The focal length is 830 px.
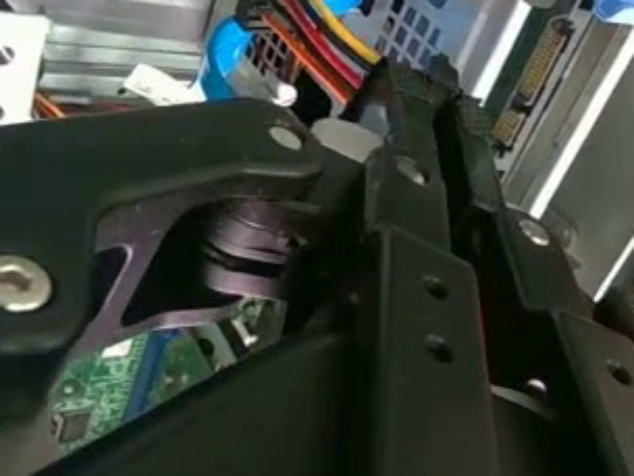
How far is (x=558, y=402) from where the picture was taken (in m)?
0.094

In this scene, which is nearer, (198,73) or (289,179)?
(289,179)

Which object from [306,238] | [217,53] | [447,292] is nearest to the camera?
[447,292]

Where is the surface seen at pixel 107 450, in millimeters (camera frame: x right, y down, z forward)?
(-17, 17, 68)

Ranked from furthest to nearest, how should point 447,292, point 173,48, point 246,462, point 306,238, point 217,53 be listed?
point 173,48 > point 217,53 > point 306,238 > point 447,292 > point 246,462

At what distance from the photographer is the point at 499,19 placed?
0.654 ft

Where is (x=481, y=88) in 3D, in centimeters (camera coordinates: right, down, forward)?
(4.2, -3.8, 20.7)

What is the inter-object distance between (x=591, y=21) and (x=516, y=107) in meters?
0.029

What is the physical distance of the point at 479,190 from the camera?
131 millimetres

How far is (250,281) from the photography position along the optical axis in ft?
0.365

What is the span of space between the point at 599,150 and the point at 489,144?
0.492ft

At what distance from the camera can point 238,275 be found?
111 mm

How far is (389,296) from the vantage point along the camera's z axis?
8.6cm

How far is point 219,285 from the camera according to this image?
0.110m

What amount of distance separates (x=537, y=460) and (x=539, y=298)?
0.095ft

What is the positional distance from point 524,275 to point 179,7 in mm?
244

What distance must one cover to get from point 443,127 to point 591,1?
0.243ft

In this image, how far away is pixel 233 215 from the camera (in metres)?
0.109

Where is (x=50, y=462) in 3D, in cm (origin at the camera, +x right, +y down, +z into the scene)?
(-2.1, 1.7, 6.7)

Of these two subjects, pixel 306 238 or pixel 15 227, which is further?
pixel 306 238

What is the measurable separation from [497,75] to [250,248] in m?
0.120

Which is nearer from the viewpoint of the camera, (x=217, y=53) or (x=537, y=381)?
(x=537, y=381)

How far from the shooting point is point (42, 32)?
12.4 centimetres
